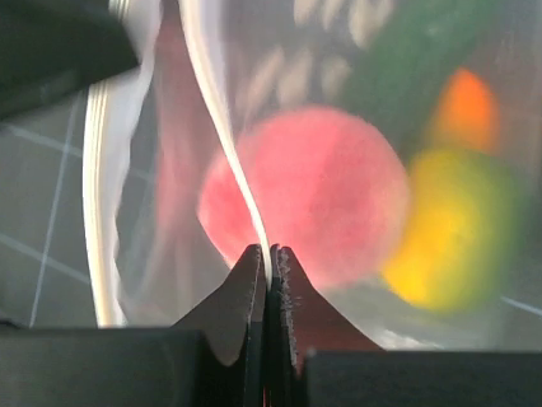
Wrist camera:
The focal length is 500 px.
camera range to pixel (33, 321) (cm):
48.4
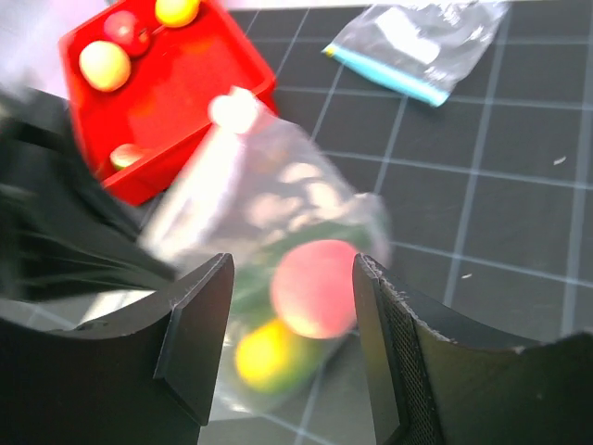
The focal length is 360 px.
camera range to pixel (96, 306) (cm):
48.6
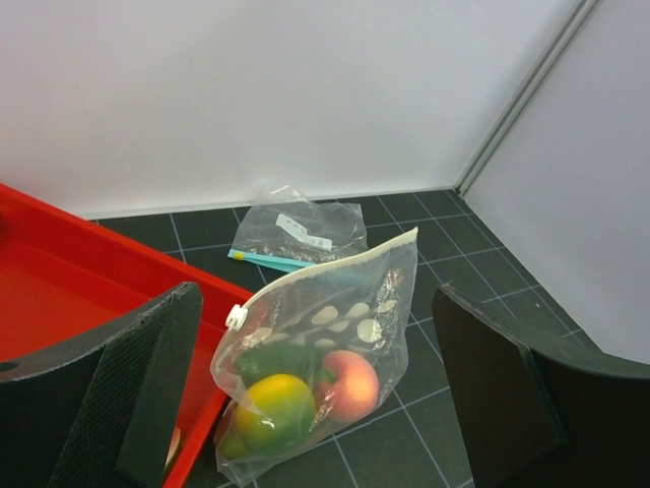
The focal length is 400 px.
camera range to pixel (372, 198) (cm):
84.3
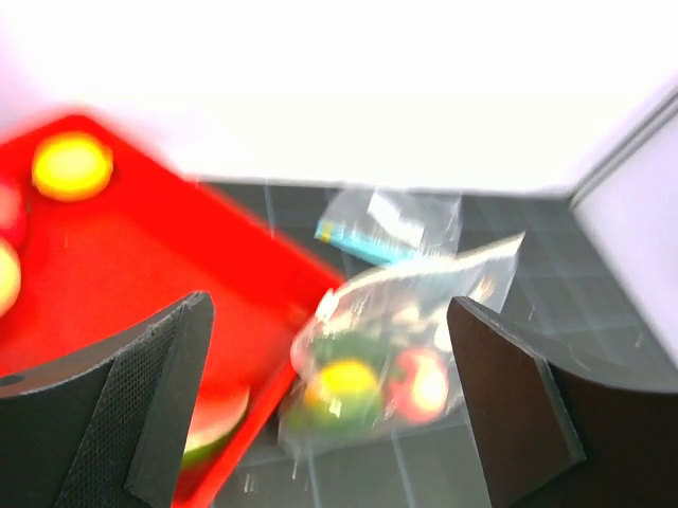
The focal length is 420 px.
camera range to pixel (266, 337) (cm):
51.0
